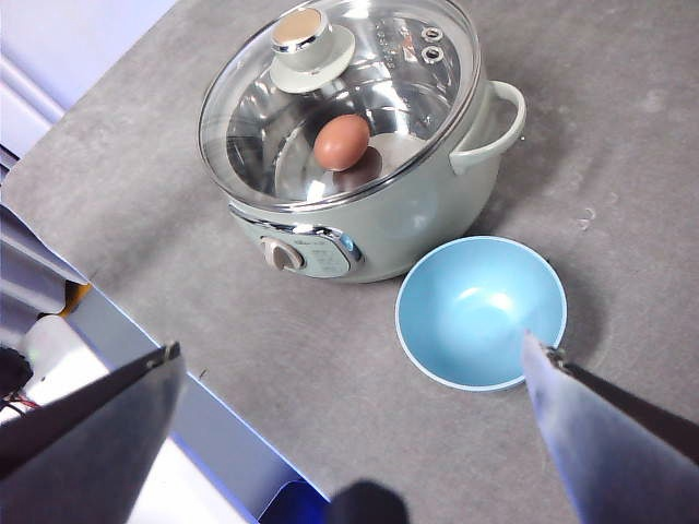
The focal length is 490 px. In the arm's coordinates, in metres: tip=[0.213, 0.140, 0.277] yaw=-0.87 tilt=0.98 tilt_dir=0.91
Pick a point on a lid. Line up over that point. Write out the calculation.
Lid: at (415, 78)
Spot straight below the gripper: (461, 498)
Gap right in the image ≈ 0.003 m
Gap up in the image ≈ 0.339 m
Image right, in the arm's axes = (cos(yaw), sin(yaw)) = (cos(-0.87), sin(-0.87)) = (0.645, -0.764)
Image up, in the arm's axes = (-sin(yaw), cos(yaw)) = (0.764, 0.645)
Move = gap right × image right + gap up × image up = 0.003 × (0.645, -0.764) + 0.339 × (0.764, 0.645) = (0.261, 0.216) m
New position = tip + move = (0.213, 0.140) + (0.261, 0.216) = (0.474, 0.356) m
Length of the move = √(0.261² + 0.216²) = 0.339 m
Lined up to begin with (within 0.02 m)? 0.339 ≥ 0.02, so no
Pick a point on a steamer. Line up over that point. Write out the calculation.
Steamer: at (371, 207)
Spot straight below the gripper: (461, 498)
Gap right in the image ≈ -0.031 m
Gap up in the image ≈ 0.168 m
Image right, in the arm's axes = (cos(yaw), sin(yaw)) = (cos(-0.87), sin(-0.87)) = (0.645, -0.764)
Image up, in the arm's axes = (-sin(yaw), cos(yaw)) = (0.764, 0.645)
Move = gap right × image right + gap up × image up = -0.031 × (0.645, -0.764) + 0.168 × (0.764, 0.645) = (0.108, 0.132) m
New position = tip + move = (0.213, 0.140) + (0.108, 0.132) = (0.321, 0.272) m
Length of the move = √(0.108² + 0.132²) = 0.171 m
Lined up to begin with (within 0.02 m)? 0.171 ≥ 0.02, so no
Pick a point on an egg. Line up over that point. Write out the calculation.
Egg: at (341, 141)
Spot straight below the gripper: (461, 498)
Gap right in the image ≈ -0.066 m
Gap up in the image ≈ 0.275 m
Image right, in the arm's axes = (cos(yaw), sin(yaw)) = (cos(-0.87), sin(-0.87)) = (0.645, -0.764)
Image up, in the arm's axes = (-sin(yaw), cos(yaw)) = (0.764, 0.645)
Move = gap right × image right + gap up × image up = -0.066 × (0.645, -0.764) + 0.275 × (0.764, 0.645) = (0.168, 0.228) m
New position = tip + move = (0.213, 0.140) + (0.168, 0.228) = (0.381, 0.368) m
Length of the move = √(0.168² + 0.228²) = 0.283 m
Lined up to begin with (within 0.02 m)? 0.283 ≥ 0.02, so no
